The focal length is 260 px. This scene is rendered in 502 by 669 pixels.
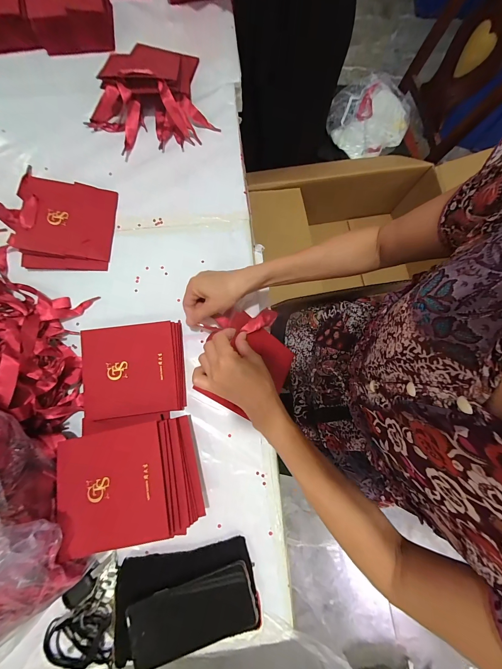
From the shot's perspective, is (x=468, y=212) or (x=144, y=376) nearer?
(x=468, y=212)

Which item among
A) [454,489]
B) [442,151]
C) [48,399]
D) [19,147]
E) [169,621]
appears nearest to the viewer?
[454,489]

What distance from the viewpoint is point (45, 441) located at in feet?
1.23

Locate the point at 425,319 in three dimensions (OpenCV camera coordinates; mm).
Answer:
(153, -14, 225)

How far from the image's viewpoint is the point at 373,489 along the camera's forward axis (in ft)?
1.34

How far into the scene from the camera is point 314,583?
1.11 m

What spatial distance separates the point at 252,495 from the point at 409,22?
2.64 metres

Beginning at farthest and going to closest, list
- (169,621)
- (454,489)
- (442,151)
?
(442,151), (169,621), (454,489)

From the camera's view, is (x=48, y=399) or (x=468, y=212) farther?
(x=48, y=399)

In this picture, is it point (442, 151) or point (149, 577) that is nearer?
point (149, 577)

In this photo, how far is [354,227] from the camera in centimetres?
97.0

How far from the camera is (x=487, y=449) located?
0.17m

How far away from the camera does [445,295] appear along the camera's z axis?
0.21m

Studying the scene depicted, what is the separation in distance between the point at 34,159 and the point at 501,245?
73.4cm

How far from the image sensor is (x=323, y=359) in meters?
0.46

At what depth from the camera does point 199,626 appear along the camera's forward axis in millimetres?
348

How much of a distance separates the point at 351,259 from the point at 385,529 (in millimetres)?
343

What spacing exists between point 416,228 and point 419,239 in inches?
0.62

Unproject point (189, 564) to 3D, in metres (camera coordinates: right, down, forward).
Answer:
(-0.090, 0.334, 0.378)

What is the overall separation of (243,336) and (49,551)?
336mm

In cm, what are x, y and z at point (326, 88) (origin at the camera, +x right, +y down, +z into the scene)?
(27.0, -88.6, 91.0)

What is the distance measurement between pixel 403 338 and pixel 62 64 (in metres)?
0.85

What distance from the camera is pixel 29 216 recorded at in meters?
0.43
